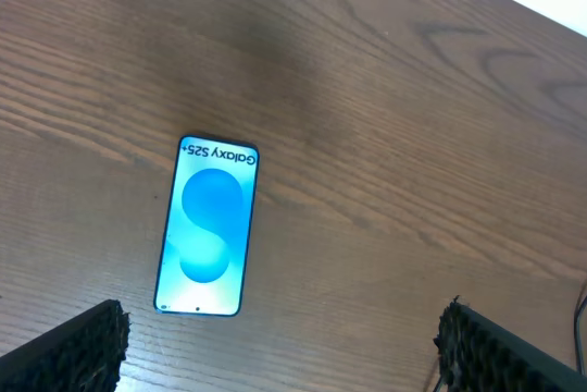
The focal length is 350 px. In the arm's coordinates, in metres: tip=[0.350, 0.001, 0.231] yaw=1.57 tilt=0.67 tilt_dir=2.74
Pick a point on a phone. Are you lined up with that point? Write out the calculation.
Phone: at (200, 281)
Where the gripper would land if lowered vertically: (207, 271)
Offset right in the image: about -0.005 m
Offset up in the image: about -0.009 m
Image right, in the arm's axes = (cos(yaw), sin(yaw)) = (cos(1.57), sin(1.57)) = (0.001, 1.000)
Image up, in the arm's axes = (-sin(yaw), cos(yaw)) = (-1.000, 0.001)
Move = offset right * image right + offset up * image up = -0.005 * (0.001, 1.000) + (-0.009) * (-1.000, 0.001) = (0.009, -0.005) m
Goal = tip + move = (0.350, 0.001) + (0.009, -0.005) = (0.359, -0.004) m
Length of the move = sqrt(0.009^2 + (-0.005)^2) = 0.010 m
Lined up (within 0.02 m)? 0.010 < 0.02, so yes
